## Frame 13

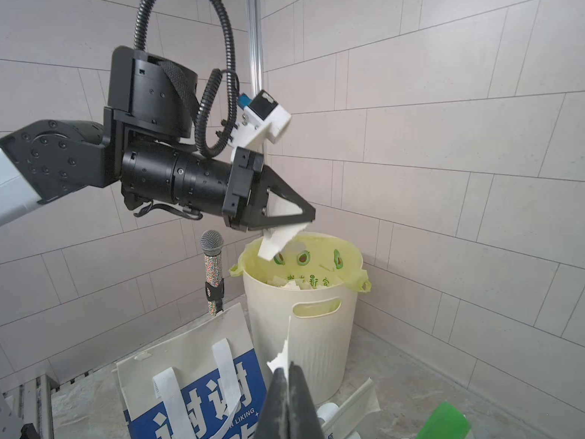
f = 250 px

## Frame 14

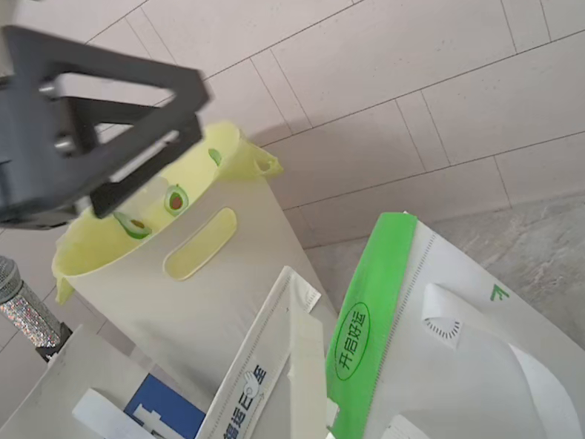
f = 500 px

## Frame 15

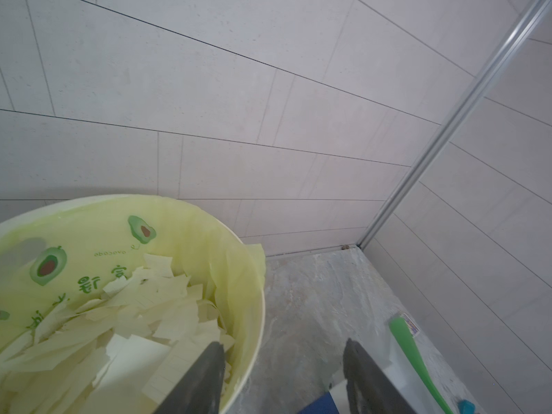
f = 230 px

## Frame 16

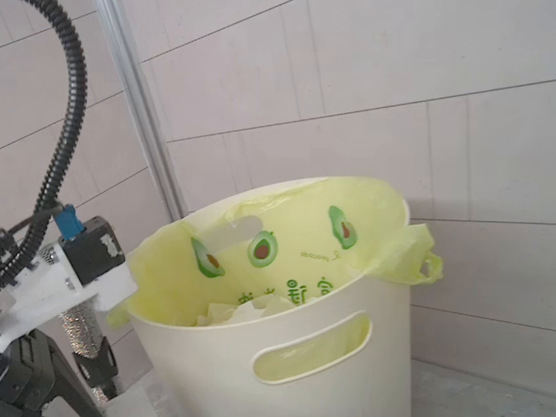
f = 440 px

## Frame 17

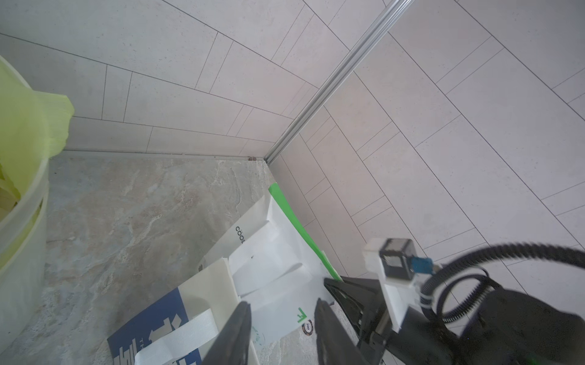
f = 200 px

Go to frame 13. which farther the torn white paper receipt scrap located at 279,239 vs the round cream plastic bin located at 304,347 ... The round cream plastic bin
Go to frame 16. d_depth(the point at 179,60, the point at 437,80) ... 18.3 centimeters
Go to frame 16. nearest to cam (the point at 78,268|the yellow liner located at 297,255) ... The point at 78,268
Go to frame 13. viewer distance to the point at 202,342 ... 38.3 centimeters
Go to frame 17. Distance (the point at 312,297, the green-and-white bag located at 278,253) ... 8.9 centimeters
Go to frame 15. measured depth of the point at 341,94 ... 45.9 centimeters
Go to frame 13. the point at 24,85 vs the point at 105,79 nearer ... The point at 24,85
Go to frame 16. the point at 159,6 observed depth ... 69.6 centimeters
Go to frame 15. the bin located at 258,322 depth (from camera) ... 23.3 centimeters
